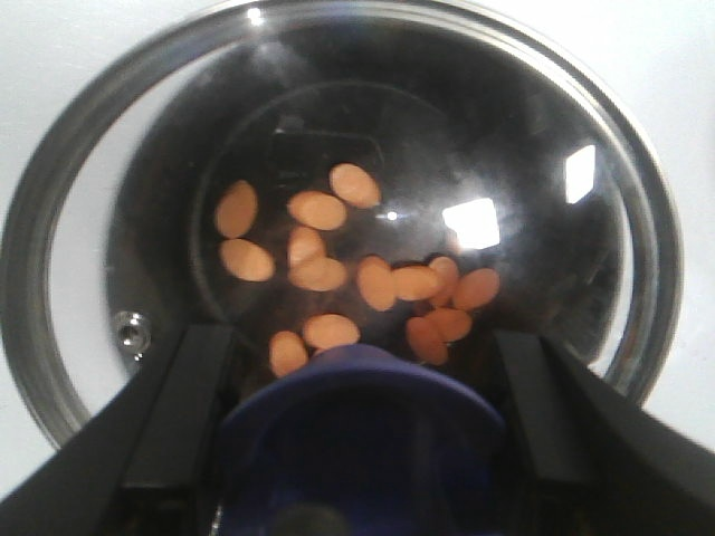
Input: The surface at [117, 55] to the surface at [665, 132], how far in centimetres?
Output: 26.6 cm.
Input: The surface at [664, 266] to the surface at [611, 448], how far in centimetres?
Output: 17.4 cm.
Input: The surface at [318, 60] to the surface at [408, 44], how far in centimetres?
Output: 3.9 cm.
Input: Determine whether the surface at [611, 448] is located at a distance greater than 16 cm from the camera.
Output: No.
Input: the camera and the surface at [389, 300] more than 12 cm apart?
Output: Yes.
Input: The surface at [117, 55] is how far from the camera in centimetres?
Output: 24.4 cm.
